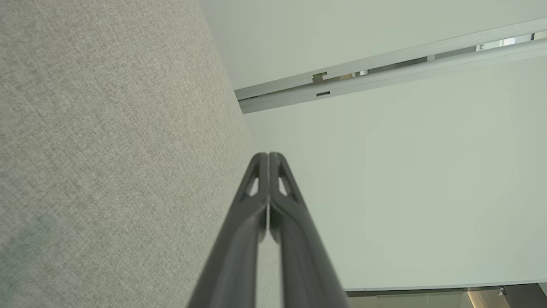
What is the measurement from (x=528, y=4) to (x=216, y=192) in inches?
28.62

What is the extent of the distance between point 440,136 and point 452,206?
0.899 feet

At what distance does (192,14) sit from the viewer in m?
0.316

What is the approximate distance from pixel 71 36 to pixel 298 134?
25.86 inches

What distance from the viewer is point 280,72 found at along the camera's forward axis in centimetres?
67.8

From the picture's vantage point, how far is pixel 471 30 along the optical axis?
58.0 cm

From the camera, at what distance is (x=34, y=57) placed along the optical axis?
13.2 centimetres

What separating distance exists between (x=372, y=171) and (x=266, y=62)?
1.466ft

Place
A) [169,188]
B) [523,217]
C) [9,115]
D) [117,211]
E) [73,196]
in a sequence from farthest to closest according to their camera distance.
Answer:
1. [523,217]
2. [169,188]
3. [117,211]
4. [73,196]
5. [9,115]

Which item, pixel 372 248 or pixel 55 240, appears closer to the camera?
pixel 55 240

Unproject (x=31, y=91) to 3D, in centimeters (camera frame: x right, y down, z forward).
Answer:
(-12.4, -3.2, 12.8)

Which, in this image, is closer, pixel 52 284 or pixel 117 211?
pixel 52 284

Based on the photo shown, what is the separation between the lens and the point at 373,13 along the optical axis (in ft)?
1.903

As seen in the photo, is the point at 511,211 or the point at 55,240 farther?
the point at 511,211

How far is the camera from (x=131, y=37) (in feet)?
0.660

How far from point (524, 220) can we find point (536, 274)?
315 mm

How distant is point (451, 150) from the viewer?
2.467 feet

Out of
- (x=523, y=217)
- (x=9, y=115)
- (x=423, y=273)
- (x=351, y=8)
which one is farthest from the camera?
(x=423, y=273)

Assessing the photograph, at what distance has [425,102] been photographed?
0.684 meters

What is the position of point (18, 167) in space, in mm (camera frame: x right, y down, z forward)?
(-121, 7, 119)

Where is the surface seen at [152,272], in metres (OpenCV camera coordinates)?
(-0.086, 0.084, 0.190)

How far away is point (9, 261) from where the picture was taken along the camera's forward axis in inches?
4.42

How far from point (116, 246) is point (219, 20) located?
0.584 metres
